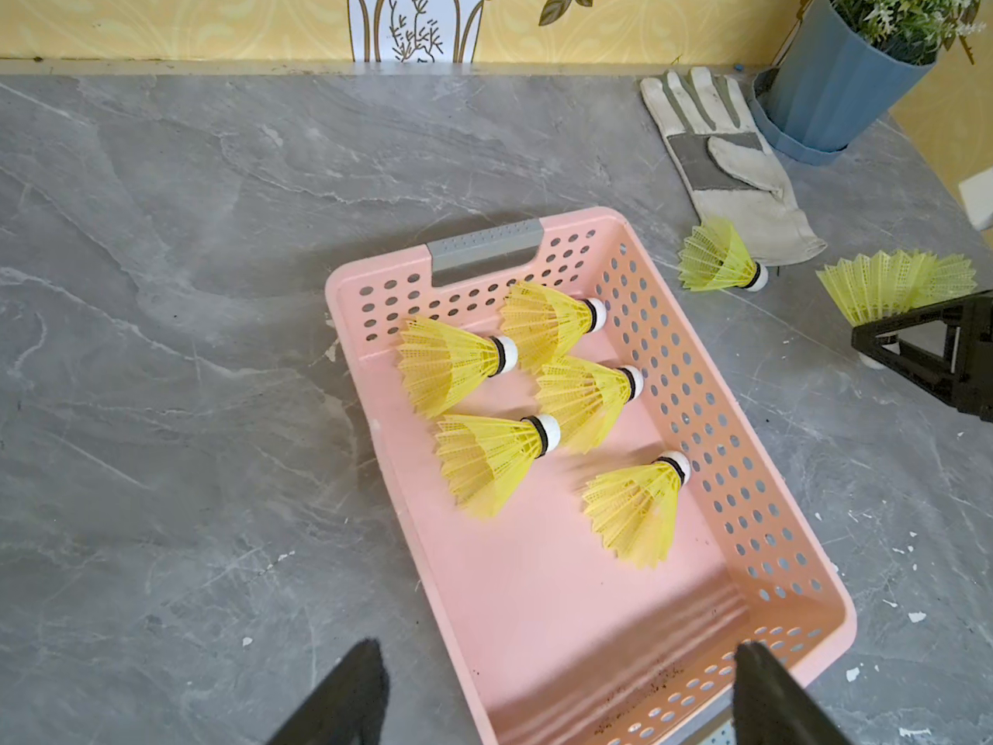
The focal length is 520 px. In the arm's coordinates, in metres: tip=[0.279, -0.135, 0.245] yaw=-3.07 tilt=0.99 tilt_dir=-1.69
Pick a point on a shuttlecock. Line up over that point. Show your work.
Shuttlecock: pixel (486, 447)
Where the gripper would land: (453, 673)
Gap right in the picture ≈ 0.013 m
Gap up in the picture ≈ 0.108 m
Picture right, in the arm's axes = (cos(yaw), sin(yaw)) = (cos(-3.07), sin(-3.07)) = (-0.997, -0.072)
Picture up, in the arm's axes = (-sin(yaw), cos(yaw)) = (0.072, -0.997)
Move = gap right × picture right + gap up × picture up = 0.013 × (-0.997, -0.072) + 0.108 × (0.072, -0.997) = (-0.005, -0.109) m
New position = tip + move = (0.279, -0.135) + (-0.005, -0.109) = (0.274, -0.244) m
Length of the move = √((-0.005)² + (-0.109)²) = 0.109 m
Lined up to begin with (within 0.02 m)? 0.109 ≥ 0.02, so no
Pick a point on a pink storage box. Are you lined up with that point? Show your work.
Pink storage box: pixel (589, 648)
Where the gripper would land: (453, 673)
Gap right in the picture ≈ 0.092 m
Gap up in the picture ≈ 0.012 m
Picture right, in the arm's axes = (cos(yaw), sin(yaw)) = (cos(-3.07), sin(-3.07)) = (-0.997, -0.072)
Picture up, in the arm's axes = (-sin(yaw), cos(yaw)) = (0.072, -0.997)
Move = gap right × picture right + gap up × picture up = 0.092 × (-0.997, -0.072) + 0.012 × (0.072, -0.997) = (-0.091, -0.019) m
New position = tip + move = (0.279, -0.135) + (-0.091, -0.019) = (0.188, -0.154) m
Length of the move = √((-0.091)² + (-0.019)²) = 0.093 m
Lined up (within 0.02 m)? 0.093 ≥ 0.02, so no
